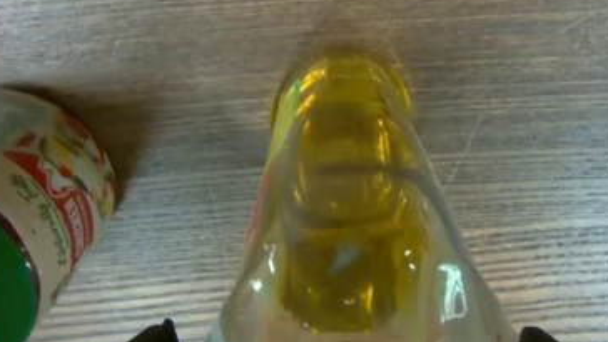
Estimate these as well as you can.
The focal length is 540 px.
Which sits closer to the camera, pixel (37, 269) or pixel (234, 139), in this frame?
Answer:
Pixel (37, 269) is nearer.
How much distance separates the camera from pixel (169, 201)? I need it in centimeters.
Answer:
Somewhere near 20.1 centimetres.
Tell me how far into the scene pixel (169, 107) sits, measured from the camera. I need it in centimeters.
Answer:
Looks like 18.6 centimetres.
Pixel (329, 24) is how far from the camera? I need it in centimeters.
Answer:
Estimated at 17.1 centimetres.
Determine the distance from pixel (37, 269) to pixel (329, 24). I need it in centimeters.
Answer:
Estimated: 10.8 centimetres.
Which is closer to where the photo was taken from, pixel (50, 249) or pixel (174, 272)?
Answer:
Pixel (50, 249) is the nearer one.
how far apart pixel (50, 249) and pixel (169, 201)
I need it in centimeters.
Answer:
My estimate is 5.6 centimetres.
